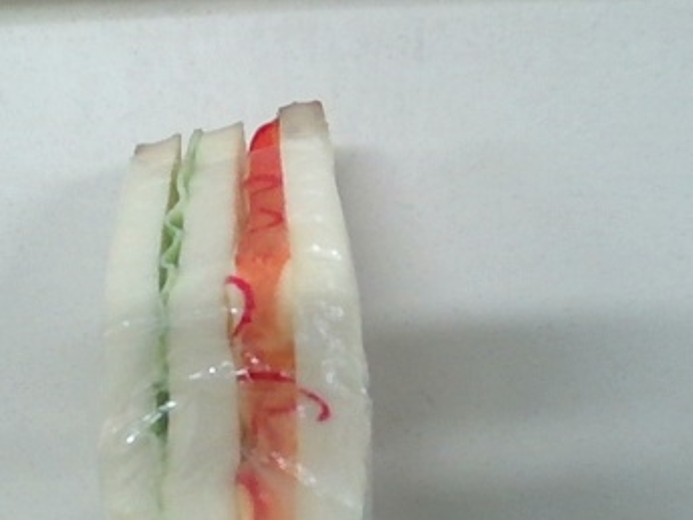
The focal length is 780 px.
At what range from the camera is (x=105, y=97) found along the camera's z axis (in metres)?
0.226

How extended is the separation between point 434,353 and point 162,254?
4.72 inches

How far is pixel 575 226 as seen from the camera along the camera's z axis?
9.56 inches

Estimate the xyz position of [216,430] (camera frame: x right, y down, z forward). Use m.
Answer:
(-0.020, 0.027, 0.119)

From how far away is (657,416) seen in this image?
25.0cm

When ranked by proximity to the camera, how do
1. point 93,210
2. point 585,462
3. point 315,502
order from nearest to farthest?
1. point 315,502
2. point 93,210
3. point 585,462

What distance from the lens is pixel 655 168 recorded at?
245 millimetres

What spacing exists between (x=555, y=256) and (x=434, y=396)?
5.6cm

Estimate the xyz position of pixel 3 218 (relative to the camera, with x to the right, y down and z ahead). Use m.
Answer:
(-0.101, -0.012, 0.225)

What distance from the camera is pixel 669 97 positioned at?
0.244 meters

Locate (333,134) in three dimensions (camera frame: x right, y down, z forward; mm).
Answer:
(-4, -37, 234)

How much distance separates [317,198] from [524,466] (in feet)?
0.454

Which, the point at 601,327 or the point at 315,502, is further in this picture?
the point at 601,327

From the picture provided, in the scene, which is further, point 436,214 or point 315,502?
point 436,214

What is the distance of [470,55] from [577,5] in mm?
35

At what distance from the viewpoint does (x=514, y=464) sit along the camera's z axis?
0.245m

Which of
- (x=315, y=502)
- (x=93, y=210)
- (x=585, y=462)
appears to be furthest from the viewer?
(x=585, y=462)

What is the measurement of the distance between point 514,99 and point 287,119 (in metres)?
0.095

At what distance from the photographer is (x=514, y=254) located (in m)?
0.241

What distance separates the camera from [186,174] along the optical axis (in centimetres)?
16.0

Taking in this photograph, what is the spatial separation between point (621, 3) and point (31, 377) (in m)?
0.208

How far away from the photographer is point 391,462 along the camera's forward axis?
24.1 cm
